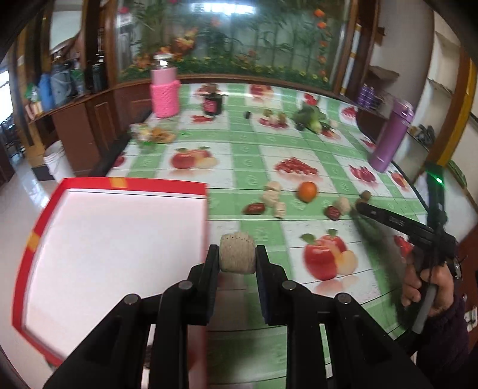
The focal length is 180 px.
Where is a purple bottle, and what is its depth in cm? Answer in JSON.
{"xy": [390, 145], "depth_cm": 33.7}
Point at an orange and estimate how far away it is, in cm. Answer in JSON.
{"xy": [307, 189], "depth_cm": 26.6}
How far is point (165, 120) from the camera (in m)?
0.444
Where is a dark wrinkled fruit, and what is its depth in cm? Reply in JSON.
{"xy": [256, 208], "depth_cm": 24.9}
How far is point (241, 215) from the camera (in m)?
0.252
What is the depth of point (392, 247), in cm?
23.2
